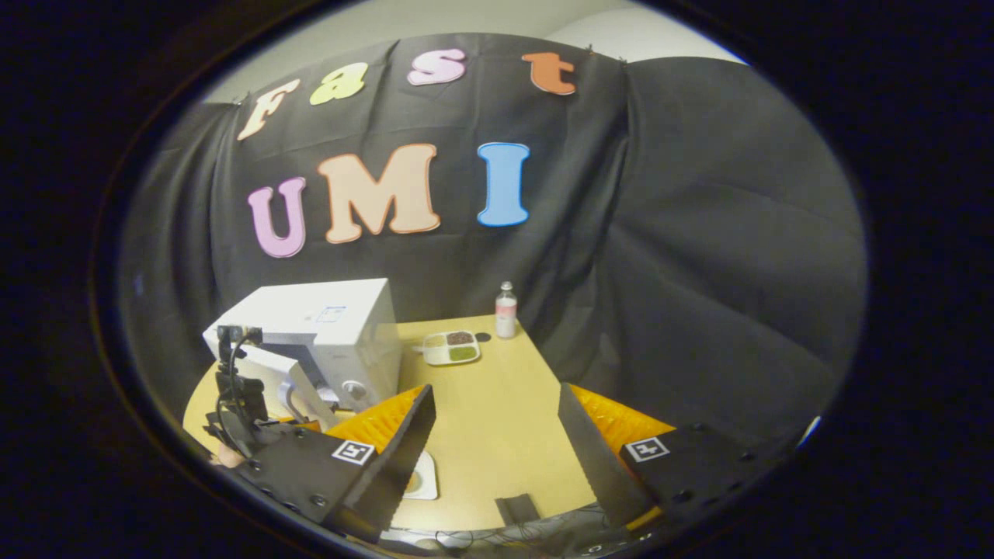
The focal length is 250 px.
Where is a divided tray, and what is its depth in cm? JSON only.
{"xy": [451, 347], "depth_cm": 70.3}
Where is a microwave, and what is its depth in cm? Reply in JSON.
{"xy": [333, 334], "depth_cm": 34.0}
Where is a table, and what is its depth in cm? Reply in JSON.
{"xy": [497, 418], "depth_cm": 46.3}
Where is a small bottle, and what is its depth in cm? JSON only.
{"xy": [505, 310], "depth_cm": 72.4}
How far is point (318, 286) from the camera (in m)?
0.529
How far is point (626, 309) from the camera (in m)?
0.791
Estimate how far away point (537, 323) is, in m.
0.963
